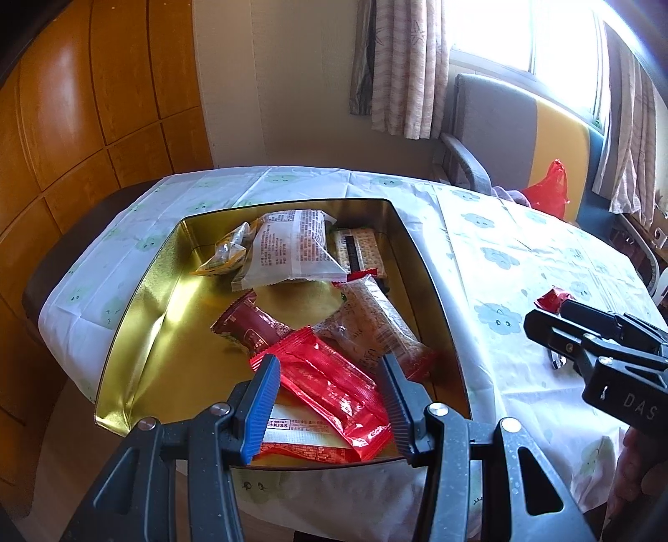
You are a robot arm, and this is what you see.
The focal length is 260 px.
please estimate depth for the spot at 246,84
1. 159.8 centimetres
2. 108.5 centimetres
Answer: 2
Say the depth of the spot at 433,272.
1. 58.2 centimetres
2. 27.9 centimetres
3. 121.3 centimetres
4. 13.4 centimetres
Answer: 2
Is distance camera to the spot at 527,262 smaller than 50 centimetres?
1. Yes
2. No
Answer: 1
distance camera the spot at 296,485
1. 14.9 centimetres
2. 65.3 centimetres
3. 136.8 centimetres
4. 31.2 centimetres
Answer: 1
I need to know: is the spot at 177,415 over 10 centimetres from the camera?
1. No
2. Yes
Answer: 2
